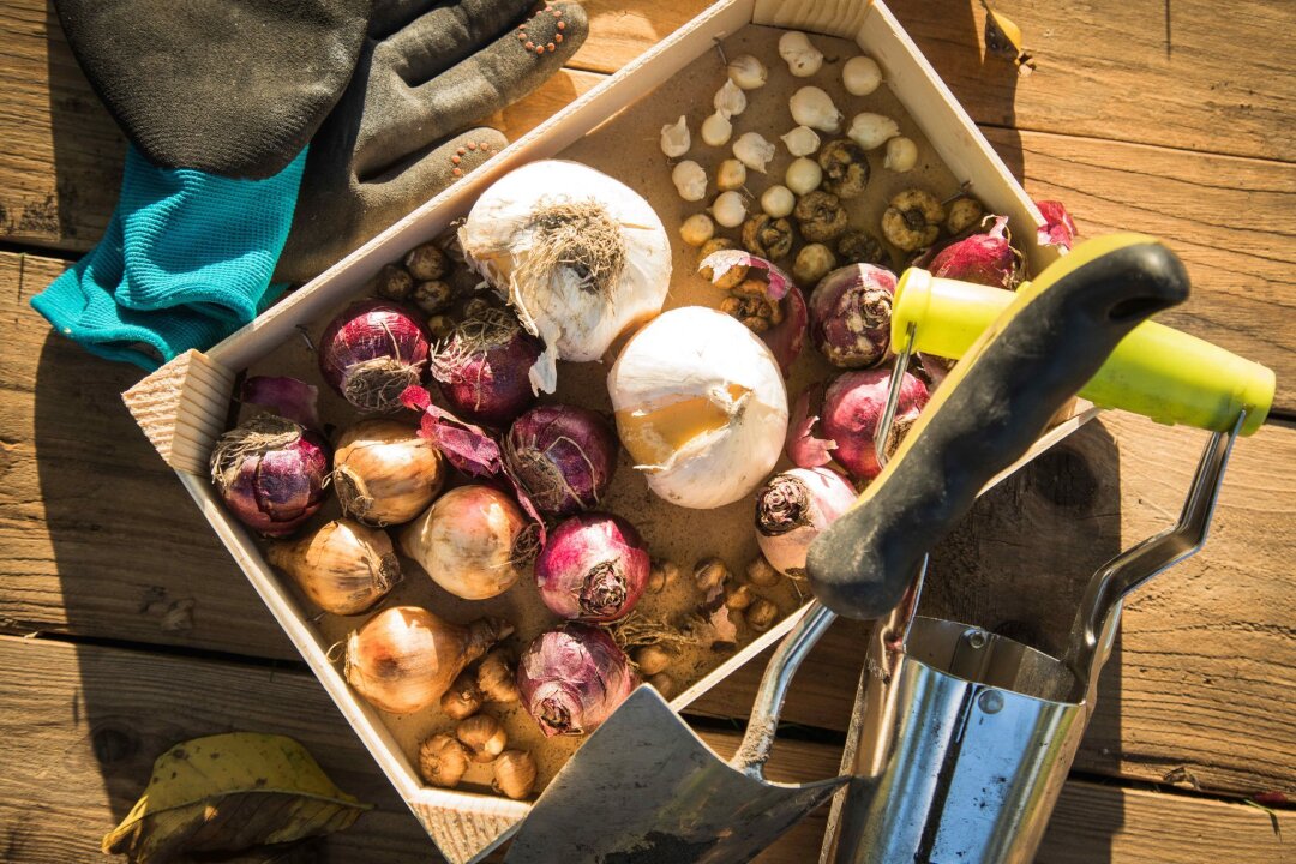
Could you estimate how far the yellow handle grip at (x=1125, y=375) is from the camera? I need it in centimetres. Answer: 31.9 centimetres
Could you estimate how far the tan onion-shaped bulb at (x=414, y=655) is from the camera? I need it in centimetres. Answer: 38.8 centimetres
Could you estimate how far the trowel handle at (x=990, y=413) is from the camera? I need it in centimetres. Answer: 27.2 centimetres
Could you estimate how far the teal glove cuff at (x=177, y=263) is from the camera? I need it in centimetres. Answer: 40.0 centimetres
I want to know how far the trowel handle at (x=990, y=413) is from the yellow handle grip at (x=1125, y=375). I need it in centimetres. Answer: 7.3 centimetres
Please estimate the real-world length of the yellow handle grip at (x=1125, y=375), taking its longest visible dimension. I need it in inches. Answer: 4.6 inches
